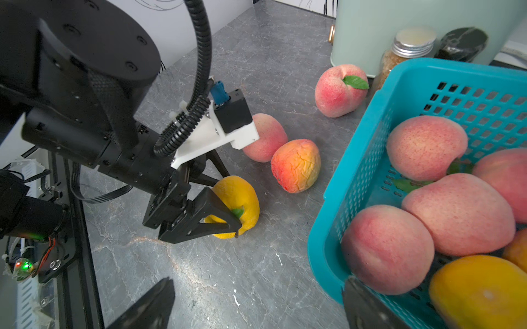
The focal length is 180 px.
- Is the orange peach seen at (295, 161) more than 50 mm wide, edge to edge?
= yes
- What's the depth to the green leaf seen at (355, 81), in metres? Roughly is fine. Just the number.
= 0.27
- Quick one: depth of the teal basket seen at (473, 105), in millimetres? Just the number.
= 207
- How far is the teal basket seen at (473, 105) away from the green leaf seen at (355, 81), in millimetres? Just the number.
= 129
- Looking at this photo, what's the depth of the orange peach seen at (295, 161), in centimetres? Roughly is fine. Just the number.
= 24
